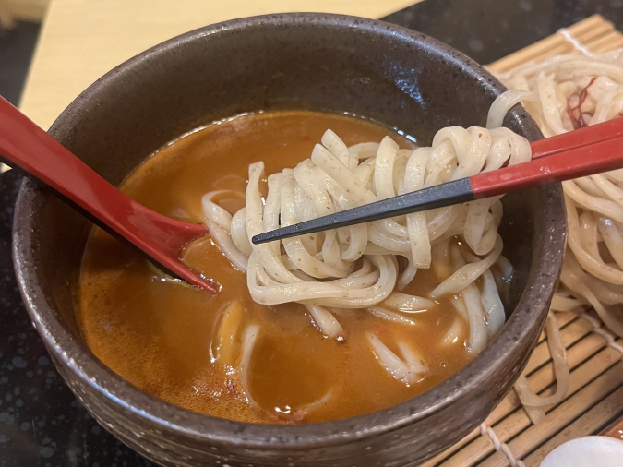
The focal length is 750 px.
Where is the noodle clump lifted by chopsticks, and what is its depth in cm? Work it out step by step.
Pixel: (375, 243)
Edge pixels: (214, 240), (497, 234)
Apparent span = √((497 - 214)² + (240 - 234)²) = 283 px
Real span ≈ 7.8 cm
Depth = focal length · real span / apparent span = 750 · 7.8 / 283 = 20.7 cm
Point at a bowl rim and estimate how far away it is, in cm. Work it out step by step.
Pixel: (264, 430)
Edge pixels: (28, 312), (563, 249)
Apparent span = √((563 - 28)² + (312 - 249)²) = 539 px
Real span ≈ 12.0 cm
Depth = focal length · real span / apparent span = 750 · 12.0 / 539 = 16.7 cm
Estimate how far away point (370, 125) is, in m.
0.260
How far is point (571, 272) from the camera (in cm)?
24.1
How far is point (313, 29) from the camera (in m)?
0.236
